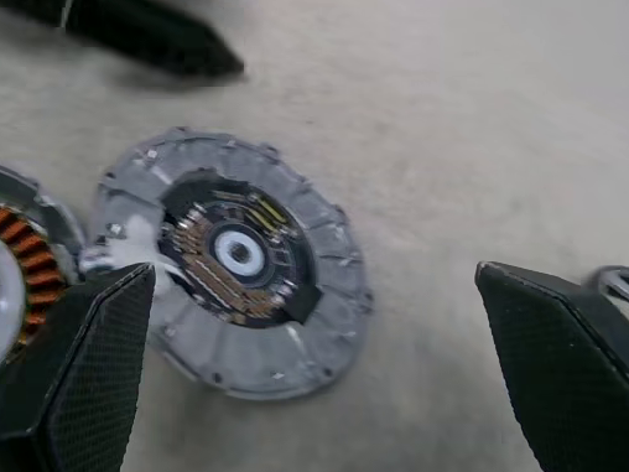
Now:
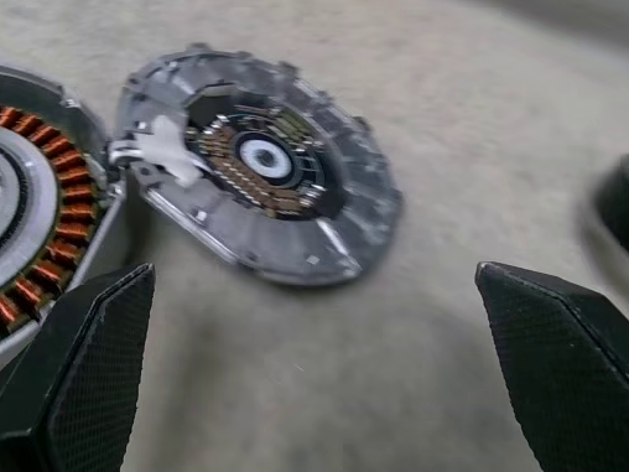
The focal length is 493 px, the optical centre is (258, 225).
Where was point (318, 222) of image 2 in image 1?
[287, 327]
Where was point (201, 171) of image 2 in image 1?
[172, 277]
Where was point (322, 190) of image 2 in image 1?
[294, 287]
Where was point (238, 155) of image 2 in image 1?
[212, 251]
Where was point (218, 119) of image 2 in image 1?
[195, 208]
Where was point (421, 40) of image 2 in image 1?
[407, 125]
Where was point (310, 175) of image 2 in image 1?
[283, 270]
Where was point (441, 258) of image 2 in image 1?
[413, 366]
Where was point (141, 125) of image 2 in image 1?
[115, 228]
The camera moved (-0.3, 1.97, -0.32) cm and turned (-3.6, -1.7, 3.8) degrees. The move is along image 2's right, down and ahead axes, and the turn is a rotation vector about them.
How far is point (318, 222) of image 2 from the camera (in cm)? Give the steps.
Same point in image 1: (287, 327)
Lens distortion: small
With the camera's turn undone = (287, 327) rotated by (3.6, 1.7, -3.8) degrees = (307, 293)
Parallax in y = 293 - 222 = 71 px
Pixels from centre = 293 - 225 = 68 px
Depth = (focal length · move down - pixels from centre · move ahead) / parallax = (493 · 1.97 - 68 · (-0.32)) / 71 = (971.21 - (-21.76)) / 71 = 992.97 / 71 = 14.0 cm
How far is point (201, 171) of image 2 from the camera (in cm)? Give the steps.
Same point in image 1: (172, 277)
Lens distortion: small
With the camera's turn undone = (172, 277) rotated by (3.6, 1.7, -3.8) degrees = (190, 251)
Parallax in y = 251 - 171 = 80 px
Pixels from centre = 251 - 225 = 26 px
Depth = (focal length · move down - pixels from centre · move ahead) / parallax = (493 · 1.97 - 26 · (-0.32)) / 80 = (971.21 - (-8.32)) / 80 = 979.53 / 80 = 12.2 cm
